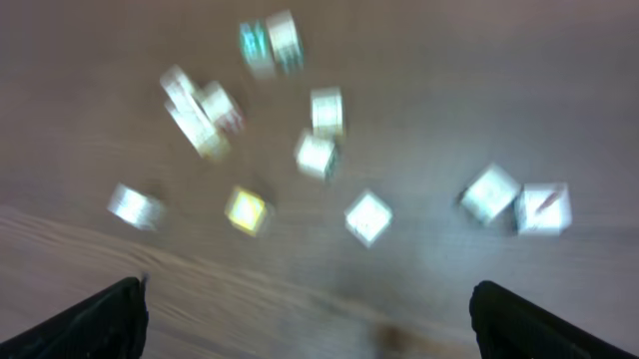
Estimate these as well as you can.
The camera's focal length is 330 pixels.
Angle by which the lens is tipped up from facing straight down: 19 degrees
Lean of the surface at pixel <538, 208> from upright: 90 degrees
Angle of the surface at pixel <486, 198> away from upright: 88 degrees
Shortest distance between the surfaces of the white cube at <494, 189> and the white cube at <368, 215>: 60 millimeters
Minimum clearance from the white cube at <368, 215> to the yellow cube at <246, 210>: 79 millimeters
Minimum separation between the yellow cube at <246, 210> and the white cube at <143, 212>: 75 millimeters
